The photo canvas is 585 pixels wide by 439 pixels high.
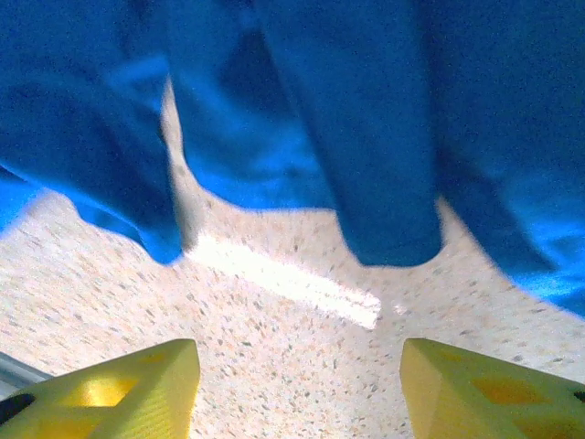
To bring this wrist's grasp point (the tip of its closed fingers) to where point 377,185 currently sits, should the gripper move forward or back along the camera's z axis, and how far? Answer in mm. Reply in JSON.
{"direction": "forward", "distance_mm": 53}

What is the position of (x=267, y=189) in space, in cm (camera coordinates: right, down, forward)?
(-1.3, -1.6, 17.6)

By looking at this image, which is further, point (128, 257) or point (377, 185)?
point (128, 257)

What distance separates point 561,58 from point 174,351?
15.0 cm

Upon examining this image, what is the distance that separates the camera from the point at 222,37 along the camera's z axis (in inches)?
5.49

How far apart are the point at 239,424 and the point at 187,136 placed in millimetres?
192

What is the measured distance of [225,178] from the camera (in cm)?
16.8

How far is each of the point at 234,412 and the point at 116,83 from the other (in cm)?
21.1

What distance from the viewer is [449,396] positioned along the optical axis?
6.6 cm

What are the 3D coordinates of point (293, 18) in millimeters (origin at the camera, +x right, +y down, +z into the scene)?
(0, -73, 127)

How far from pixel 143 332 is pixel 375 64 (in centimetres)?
21.3

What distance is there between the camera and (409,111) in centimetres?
12.8

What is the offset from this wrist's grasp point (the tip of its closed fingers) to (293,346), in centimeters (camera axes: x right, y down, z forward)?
(-0.1, 3.8, 11.9)

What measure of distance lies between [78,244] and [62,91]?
96mm

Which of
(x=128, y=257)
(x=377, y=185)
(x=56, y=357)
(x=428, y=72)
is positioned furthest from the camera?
(x=56, y=357)

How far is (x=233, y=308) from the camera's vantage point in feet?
0.70

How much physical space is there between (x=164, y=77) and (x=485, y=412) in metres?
0.19

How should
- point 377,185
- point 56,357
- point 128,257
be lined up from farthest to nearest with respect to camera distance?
point 56,357 → point 128,257 → point 377,185

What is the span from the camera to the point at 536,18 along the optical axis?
11.5cm

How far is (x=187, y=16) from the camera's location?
0.465 ft

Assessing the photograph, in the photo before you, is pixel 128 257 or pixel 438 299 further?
pixel 128 257

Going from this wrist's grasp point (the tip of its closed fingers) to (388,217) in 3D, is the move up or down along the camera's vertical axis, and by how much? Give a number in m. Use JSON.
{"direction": "up", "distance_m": 0.037}

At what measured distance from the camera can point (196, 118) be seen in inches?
5.98

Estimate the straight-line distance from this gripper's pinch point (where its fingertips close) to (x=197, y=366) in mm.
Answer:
27

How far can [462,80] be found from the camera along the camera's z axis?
5.11 inches

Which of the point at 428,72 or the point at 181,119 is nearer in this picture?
the point at 428,72

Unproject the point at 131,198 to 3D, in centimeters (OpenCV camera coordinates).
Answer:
(-8.6, -1.3, 18.8)
